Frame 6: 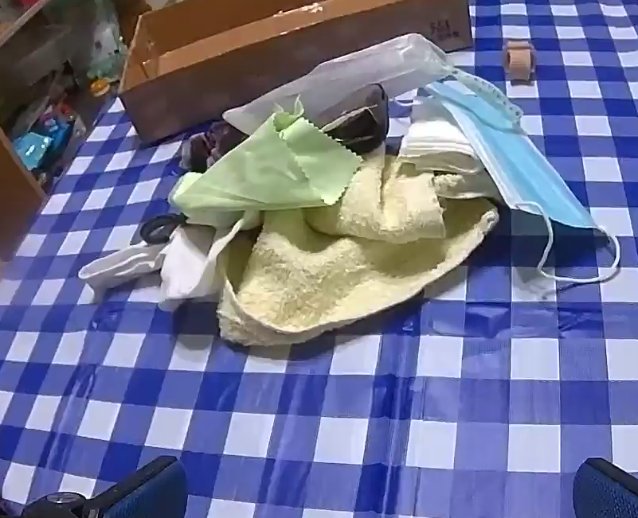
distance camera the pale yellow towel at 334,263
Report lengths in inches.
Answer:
14.5
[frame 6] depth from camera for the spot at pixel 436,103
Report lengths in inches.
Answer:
16.2
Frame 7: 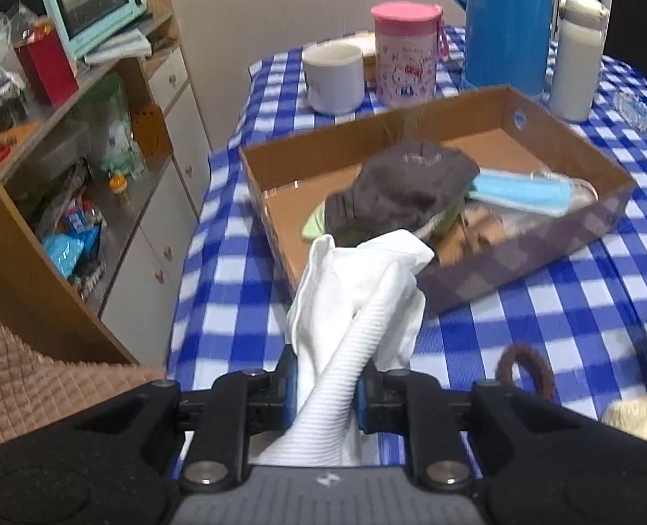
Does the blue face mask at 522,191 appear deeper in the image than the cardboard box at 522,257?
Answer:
yes
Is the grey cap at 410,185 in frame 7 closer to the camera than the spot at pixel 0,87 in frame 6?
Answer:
yes
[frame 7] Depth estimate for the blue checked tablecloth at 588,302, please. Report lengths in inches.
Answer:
12.0
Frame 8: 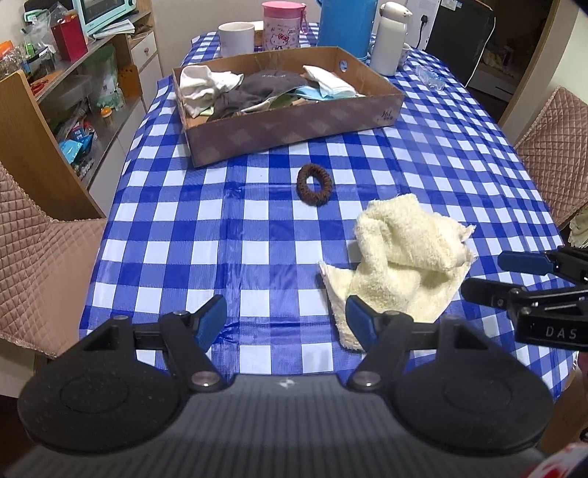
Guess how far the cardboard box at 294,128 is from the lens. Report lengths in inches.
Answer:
13.7
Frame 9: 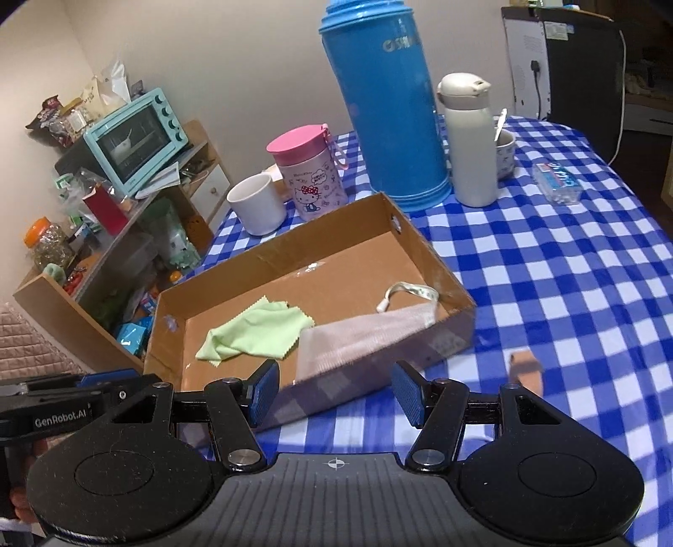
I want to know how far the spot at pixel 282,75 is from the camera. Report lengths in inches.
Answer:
36.4
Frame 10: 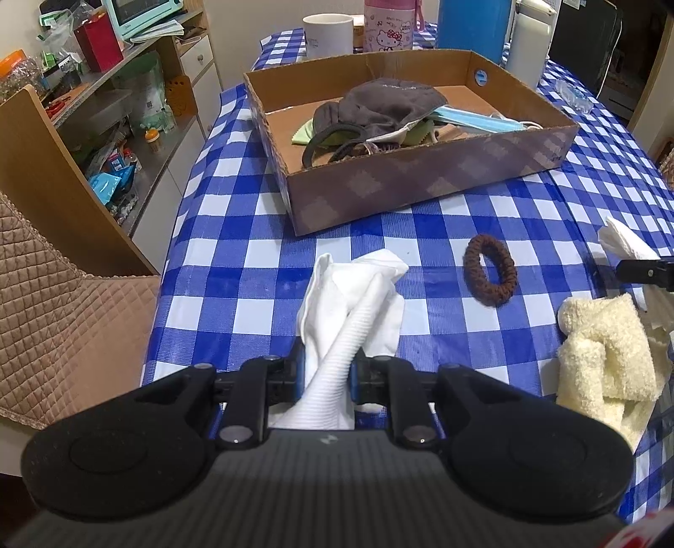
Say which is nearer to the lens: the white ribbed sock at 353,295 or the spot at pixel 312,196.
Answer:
white ribbed sock at 353,295
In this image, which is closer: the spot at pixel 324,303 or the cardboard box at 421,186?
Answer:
spot at pixel 324,303
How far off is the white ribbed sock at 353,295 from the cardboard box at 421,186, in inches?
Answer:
5.9
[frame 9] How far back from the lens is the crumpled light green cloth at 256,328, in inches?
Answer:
14.1
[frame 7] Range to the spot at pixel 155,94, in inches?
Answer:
39.1
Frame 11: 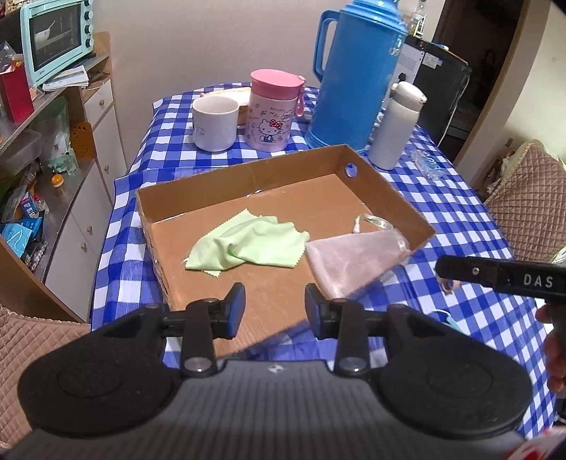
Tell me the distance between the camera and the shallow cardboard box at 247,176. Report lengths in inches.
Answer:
14.2
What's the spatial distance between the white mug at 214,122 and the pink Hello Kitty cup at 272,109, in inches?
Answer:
3.9
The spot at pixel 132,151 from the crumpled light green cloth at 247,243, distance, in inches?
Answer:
47.4
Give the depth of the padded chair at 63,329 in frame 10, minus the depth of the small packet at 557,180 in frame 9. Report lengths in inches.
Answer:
7.8
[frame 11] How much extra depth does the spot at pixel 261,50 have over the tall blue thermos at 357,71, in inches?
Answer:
22.5
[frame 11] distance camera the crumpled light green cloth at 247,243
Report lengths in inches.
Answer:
12.1
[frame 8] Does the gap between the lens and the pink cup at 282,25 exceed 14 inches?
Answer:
yes
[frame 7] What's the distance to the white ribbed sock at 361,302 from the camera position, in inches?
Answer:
5.1
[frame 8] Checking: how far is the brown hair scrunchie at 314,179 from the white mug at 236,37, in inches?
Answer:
16.0
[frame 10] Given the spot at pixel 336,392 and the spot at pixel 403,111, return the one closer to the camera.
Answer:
spot at pixel 336,392
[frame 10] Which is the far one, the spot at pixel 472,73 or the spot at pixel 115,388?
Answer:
spot at pixel 115,388
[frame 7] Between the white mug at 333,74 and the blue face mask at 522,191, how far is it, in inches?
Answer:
10.8
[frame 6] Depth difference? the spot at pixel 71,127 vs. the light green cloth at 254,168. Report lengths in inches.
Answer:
29.7
